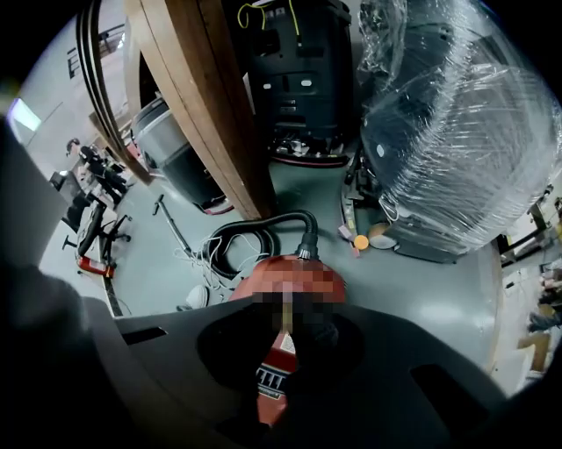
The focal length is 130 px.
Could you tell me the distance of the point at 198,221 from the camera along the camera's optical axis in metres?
0.873

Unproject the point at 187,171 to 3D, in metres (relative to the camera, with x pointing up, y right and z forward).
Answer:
(0.273, -0.469, 0.529)

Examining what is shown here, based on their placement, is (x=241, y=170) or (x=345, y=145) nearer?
(x=241, y=170)

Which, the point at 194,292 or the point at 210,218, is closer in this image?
the point at 194,292

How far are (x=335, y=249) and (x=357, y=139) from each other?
1004mm

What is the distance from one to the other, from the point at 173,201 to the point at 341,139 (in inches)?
60.63

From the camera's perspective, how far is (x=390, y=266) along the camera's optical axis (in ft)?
1.822

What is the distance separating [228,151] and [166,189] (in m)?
1.487

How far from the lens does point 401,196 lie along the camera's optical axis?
330mm

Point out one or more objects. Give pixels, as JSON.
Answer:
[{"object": "film-wrapped pallet", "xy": [457, 131]}]

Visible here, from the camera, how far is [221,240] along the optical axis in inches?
24.95

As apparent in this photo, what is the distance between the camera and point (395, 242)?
0.512 metres

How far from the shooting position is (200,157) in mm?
380

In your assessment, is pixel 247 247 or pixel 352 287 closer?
pixel 352 287

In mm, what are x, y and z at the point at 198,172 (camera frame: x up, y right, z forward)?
(279, -434, 569)

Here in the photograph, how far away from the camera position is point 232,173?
1.313ft

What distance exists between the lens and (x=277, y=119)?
2.434 ft

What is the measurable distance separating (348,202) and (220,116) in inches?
25.41
